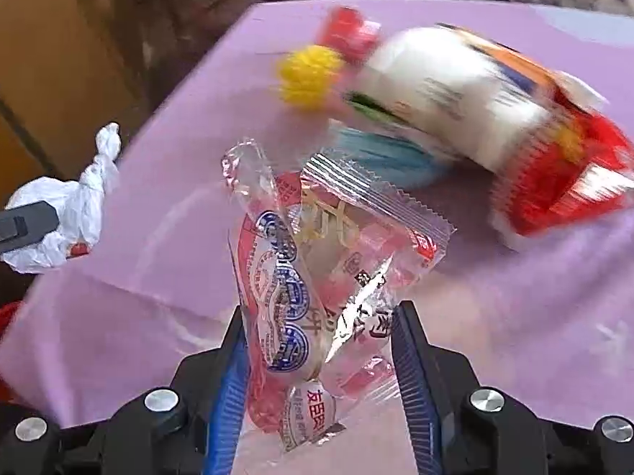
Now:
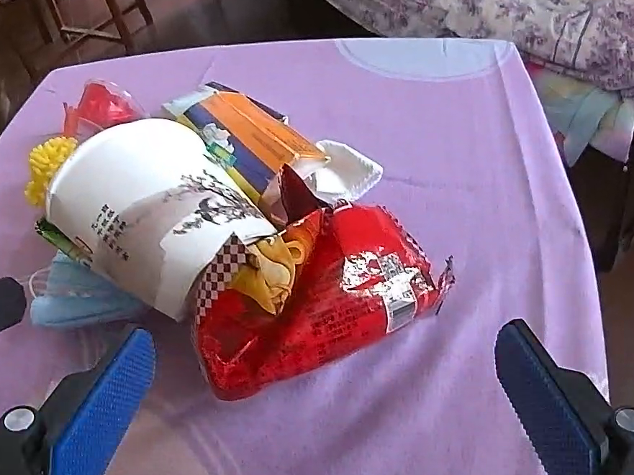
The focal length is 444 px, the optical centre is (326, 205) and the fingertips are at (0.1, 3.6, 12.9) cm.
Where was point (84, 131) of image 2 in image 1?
[339, 43]
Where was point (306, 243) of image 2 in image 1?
[581, 131]
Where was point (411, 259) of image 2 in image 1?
out of view
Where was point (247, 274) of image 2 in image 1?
[564, 135]
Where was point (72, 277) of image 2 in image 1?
[362, 145]
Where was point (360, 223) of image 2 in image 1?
[607, 126]
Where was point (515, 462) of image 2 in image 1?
out of view
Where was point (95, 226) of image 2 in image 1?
[424, 94]
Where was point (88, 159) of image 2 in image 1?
[405, 47]
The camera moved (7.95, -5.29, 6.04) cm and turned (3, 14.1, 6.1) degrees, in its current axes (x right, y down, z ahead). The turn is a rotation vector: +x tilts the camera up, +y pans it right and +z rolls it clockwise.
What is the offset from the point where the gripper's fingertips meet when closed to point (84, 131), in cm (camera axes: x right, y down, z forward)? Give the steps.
In image 1: (339, 43)
Lens distortion: too large to triangulate
Depth by eye ≈ 26.8 cm
Right of the camera ≈ -16.5 cm
Down from the camera ≈ -5.1 cm
Offset = (right, down, depth) - fingertips = (-16.5, -5.1, 26.8) - (0.1, 3.6, 12.9) = (-16.6, -8.7, 13.9) cm
If I closed now, would that point be between the fingertips? no
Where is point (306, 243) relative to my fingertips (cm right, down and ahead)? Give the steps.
In image 1: (581, 131)
Lens distortion: too large to triangulate
Depth by eye ≈ 16.7 cm
Right of the camera = (x - centre x) · depth / focal length = (306 - 326) · 16.7 / 444 = -0.8 cm
Down from the camera = (y - centre y) · depth / focal length = (243 - 205) · 16.7 / 444 = 1.4 cm
Offset = (right, down, depth) - fingertips = (-0.8, 1.4, 16.7) - (0.1, 3.6, 12.9) = (-0.9, -2.2, 3.8) cm
If I closed now, would that point be between the fingertips? no
